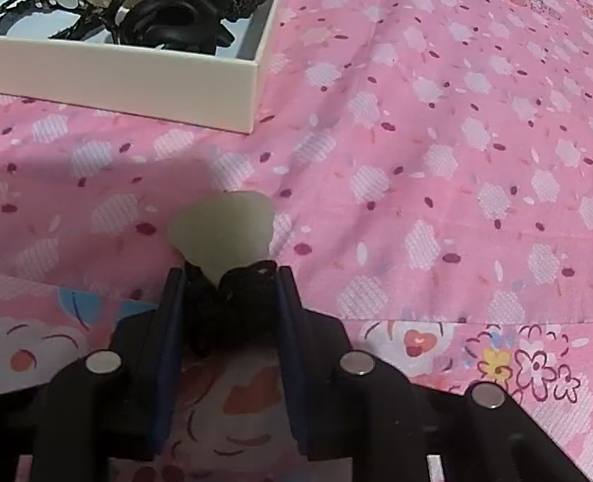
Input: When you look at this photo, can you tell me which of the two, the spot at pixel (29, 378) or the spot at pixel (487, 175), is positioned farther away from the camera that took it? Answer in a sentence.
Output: The farther one is the spot at pixel (487, 175).
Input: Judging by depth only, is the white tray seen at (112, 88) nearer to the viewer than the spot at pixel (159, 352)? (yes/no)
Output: no
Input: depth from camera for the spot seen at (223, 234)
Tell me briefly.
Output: 5.3 in or so.
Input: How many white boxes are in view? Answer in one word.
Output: One
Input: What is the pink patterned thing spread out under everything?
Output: A piece of fabric
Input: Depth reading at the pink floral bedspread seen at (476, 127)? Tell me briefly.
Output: About 7.0 in from the camera.
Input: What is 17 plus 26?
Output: 17 plus 26 is 43.
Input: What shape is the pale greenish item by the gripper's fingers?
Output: It is roundish at the top and narrows toward the bottom.
